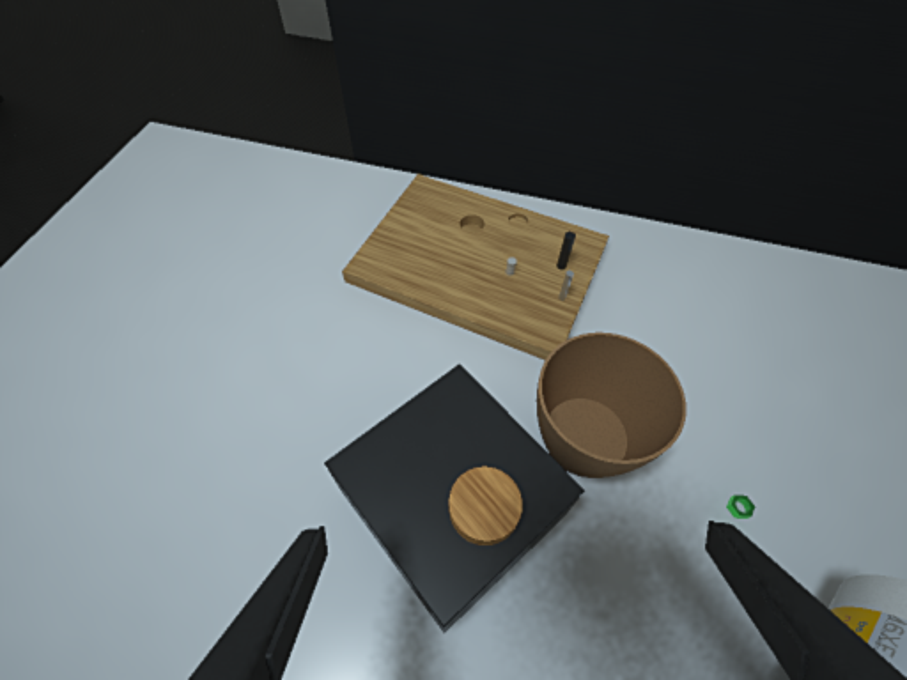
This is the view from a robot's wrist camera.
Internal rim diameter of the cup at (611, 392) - 6 centimetres
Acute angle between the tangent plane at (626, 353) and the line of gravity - 6°
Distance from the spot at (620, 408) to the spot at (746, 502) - 7 centimetres
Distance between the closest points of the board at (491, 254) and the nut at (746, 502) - 10 centimetres
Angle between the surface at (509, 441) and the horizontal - 0°
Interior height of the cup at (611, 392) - 5 centimetres
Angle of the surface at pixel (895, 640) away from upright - 40°
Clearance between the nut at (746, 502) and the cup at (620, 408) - 5 centimetres
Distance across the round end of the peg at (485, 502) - 3 centimetres
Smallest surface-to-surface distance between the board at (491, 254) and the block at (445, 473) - 4 centimetres
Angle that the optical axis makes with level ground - 57°
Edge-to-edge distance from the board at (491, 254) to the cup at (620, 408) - 2 centimetres
